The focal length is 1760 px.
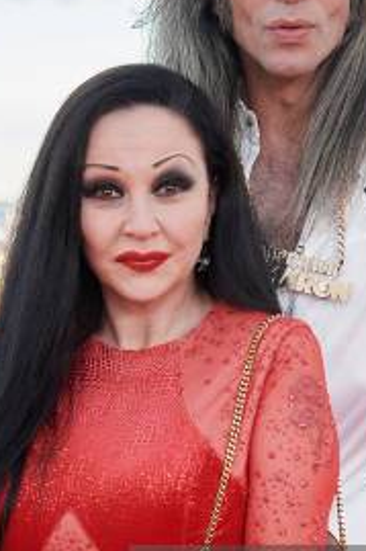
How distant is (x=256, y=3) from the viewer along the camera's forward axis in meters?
1.76

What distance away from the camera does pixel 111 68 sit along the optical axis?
160cm

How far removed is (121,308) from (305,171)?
265 millimetres

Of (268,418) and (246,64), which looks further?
(246,64)

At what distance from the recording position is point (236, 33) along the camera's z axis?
5.92ft

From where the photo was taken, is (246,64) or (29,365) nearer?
(29,365)

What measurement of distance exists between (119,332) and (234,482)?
0.19m

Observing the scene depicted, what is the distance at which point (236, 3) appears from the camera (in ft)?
5.88

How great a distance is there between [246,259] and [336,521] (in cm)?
27

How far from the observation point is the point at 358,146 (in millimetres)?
1724

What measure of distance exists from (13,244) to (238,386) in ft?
0.87

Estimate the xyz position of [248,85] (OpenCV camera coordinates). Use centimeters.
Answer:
(7, -20, 184)

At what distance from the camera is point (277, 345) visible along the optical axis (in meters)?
1.52

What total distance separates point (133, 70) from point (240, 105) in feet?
0.85

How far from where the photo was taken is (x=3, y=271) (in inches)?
64.3

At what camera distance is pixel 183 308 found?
1596 millimetres

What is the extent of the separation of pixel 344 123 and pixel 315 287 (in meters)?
0.17

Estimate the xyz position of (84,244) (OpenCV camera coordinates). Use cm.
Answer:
(-9, -3, 159)

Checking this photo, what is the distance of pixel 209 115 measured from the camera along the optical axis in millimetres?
1607

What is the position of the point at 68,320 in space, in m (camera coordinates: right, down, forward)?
(-0.10, 0.04, 1.58)
